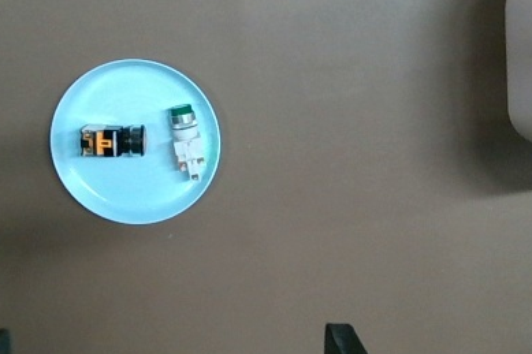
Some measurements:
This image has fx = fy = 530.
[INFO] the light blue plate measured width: 18 cm.
